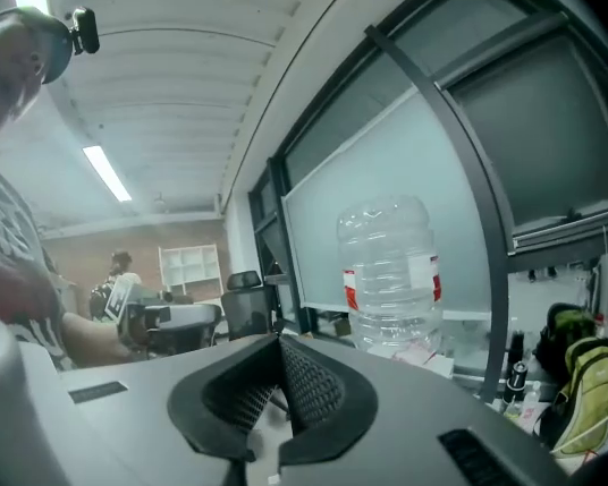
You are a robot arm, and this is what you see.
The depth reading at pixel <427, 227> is 0.36 meters.
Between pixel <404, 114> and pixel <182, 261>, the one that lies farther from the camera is pixel <182, 261>.
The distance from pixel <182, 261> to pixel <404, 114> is 3.47 meters.
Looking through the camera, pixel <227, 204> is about 3.00 meters away.
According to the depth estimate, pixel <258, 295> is 1.55 meters from the camera.
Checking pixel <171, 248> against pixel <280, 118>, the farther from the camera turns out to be pixel <171, 248>.
